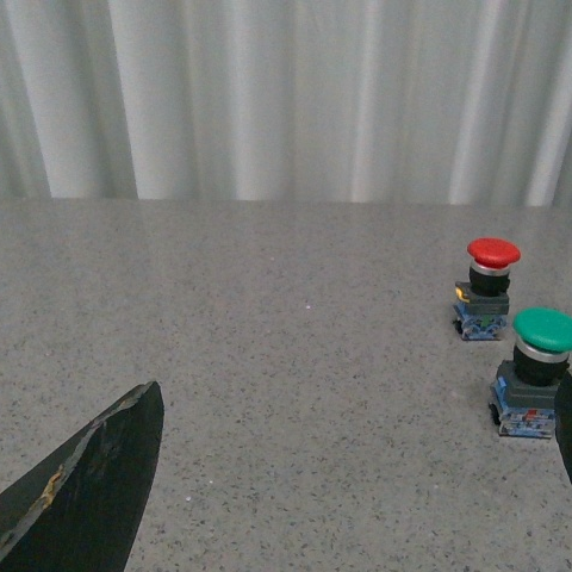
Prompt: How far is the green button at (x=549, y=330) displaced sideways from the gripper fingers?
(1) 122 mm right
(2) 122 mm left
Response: (1) 122 mm right

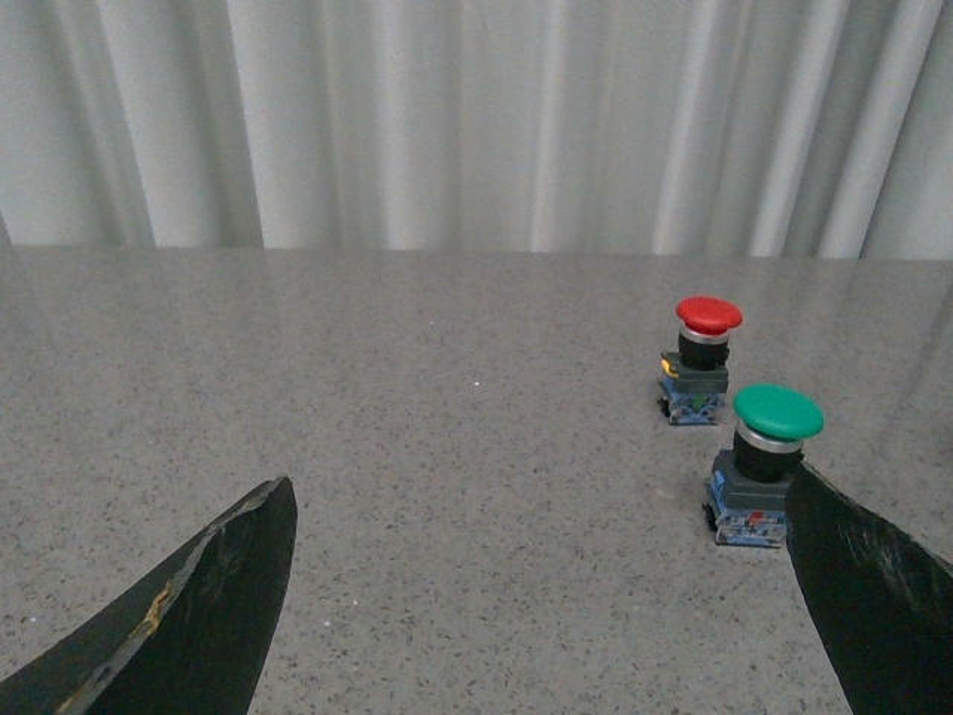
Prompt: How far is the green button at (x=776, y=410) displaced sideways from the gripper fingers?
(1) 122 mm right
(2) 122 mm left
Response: (1) 122 mm right

